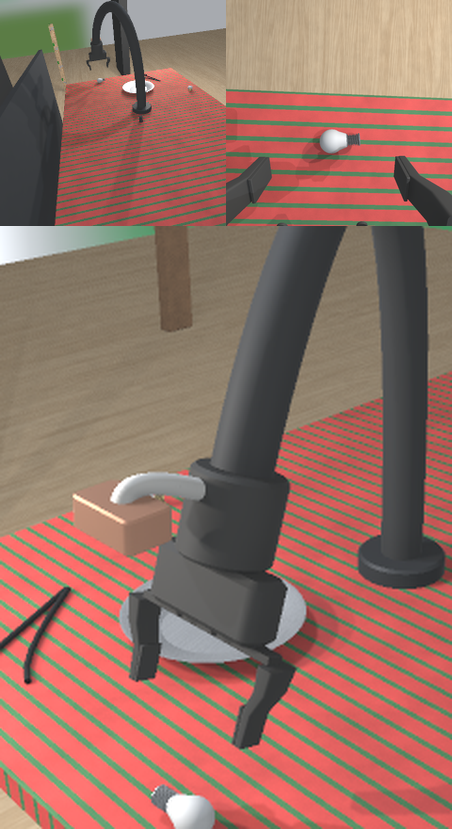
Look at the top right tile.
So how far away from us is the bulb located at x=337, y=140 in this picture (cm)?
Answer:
Looks like 21.5 cm.
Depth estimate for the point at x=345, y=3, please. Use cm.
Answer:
95.1 cm from the camera.
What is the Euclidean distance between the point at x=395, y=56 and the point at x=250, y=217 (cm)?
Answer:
92.0 cm or so.
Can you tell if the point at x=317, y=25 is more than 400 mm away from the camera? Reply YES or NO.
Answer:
YES
